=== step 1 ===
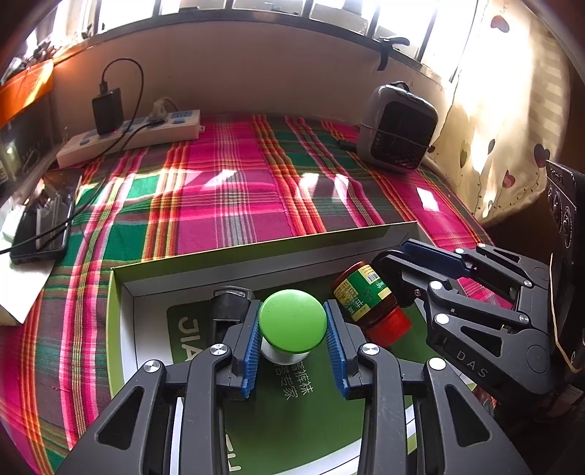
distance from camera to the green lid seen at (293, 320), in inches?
~4.0 in
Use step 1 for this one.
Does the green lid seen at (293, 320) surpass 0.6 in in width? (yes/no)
yes
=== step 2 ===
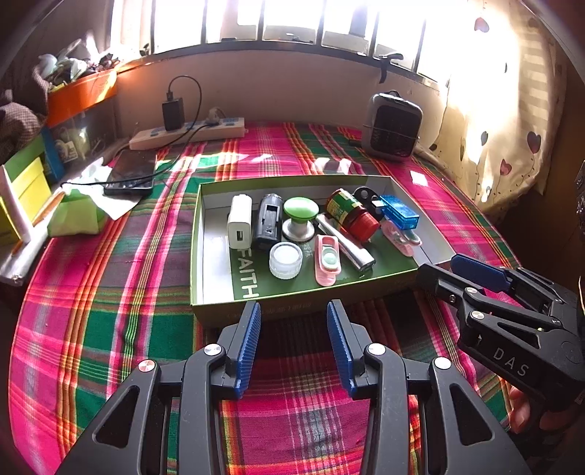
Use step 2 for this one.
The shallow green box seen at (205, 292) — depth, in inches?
~6.8 in
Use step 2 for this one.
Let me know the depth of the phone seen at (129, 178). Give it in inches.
~9.8 in
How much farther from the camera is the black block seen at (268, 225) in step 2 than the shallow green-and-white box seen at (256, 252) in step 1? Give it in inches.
2.6 in
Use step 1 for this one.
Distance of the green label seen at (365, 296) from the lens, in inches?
~5.2 in
